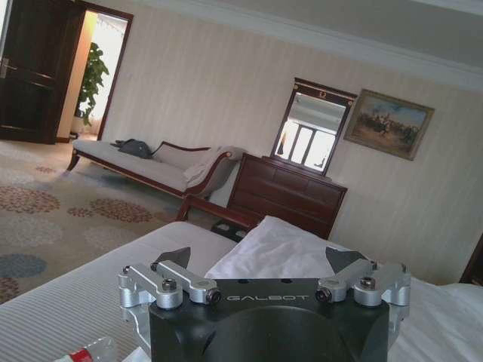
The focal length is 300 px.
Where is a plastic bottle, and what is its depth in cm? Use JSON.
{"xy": [103, 350], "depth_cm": 63.3}
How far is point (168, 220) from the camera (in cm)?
294.6
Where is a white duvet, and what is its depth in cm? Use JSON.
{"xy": [441, 331], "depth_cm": 100.3}
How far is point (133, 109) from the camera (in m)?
3.987
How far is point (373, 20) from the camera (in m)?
2.852
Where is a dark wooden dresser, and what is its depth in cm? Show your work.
Location: (274, 188)
Edges: (236, 178), (336, 214)
Span in pixels = √((336 − 236)² + (214 − 178)²) = 106 px
Physical span ≈ 113.3 cm
Distance from the camera = focal length × physical span ÷ span in pixels = 300 × 113.3 ÷ 106 = 320.7 cm
